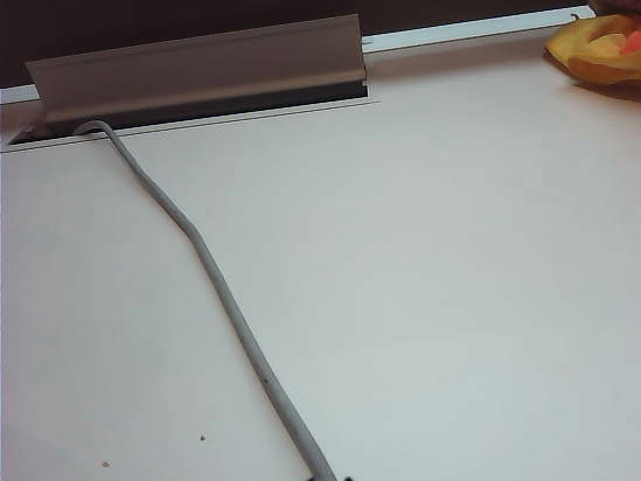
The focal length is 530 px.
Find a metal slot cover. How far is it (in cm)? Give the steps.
Location: (197, 65)
Opposite edges: (41, 100), (362, 55)
Size in the image = sqrt((362 - 41)^2 + (100 - 55)^2) = 324 px
Actual size: about 37.2 cm
Distance = focal length * actual size / size in the image = 530 * 37.2 / 324 = 60.9 cm
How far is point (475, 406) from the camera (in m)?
0.232
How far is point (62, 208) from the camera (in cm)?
42.8
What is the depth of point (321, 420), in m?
0.236
